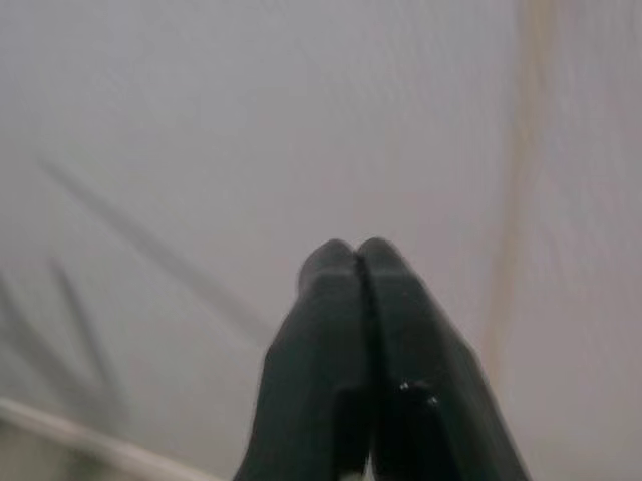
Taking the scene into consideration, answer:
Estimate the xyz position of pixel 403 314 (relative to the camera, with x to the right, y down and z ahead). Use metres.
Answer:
(0.013, 0.013, 0.066)

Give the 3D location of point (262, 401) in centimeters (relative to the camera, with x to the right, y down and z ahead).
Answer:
(-0.9, 2.4, 5.8)

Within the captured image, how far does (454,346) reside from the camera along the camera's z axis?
6.4 centimetres

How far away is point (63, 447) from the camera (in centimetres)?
83.3

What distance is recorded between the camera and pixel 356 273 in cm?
8.0

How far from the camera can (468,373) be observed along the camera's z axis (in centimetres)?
6.2

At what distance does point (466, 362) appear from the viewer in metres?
0.06

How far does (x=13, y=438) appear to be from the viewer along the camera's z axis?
0.85m

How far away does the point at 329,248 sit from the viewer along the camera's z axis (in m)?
0.12

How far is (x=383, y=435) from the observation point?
62 millimetres

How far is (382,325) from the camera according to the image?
6.4 centimetres
